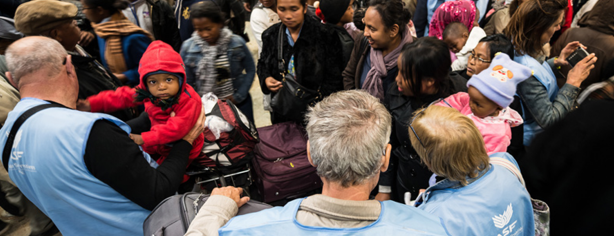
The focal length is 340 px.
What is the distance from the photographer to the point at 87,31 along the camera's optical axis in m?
3.52

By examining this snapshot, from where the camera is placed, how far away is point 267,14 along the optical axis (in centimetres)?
384

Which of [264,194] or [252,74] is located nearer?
[264,194]

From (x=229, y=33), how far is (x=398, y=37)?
149 centimetres

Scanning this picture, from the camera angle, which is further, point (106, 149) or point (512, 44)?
point (512, 44)

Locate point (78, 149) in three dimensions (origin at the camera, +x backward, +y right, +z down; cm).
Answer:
(-145, -98, 14)

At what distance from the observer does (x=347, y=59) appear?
311cm

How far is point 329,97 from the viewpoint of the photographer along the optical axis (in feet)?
4.21

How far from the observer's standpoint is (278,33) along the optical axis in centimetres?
308

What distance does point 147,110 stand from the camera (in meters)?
2.23

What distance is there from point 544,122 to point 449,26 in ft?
4.80

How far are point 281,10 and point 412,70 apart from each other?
1.35 metres

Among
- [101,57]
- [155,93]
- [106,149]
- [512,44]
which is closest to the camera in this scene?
[106,149]

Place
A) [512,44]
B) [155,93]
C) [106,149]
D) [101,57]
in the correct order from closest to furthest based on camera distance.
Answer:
[106,149] → [155,93] → [512,44] → [101,57]

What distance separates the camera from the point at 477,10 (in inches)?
155

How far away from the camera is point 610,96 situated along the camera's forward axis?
5.00 ft

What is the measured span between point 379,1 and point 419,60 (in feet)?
2.57

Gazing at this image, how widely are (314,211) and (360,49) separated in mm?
2211

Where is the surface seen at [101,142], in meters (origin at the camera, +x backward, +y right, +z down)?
(-1.47, -0.90, 0.11)

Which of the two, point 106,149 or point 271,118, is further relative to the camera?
point 271,118

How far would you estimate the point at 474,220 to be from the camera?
128 centimetres

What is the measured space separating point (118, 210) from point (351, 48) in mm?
2243

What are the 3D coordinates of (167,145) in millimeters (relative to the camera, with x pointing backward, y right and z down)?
(-2207, -914, 184)
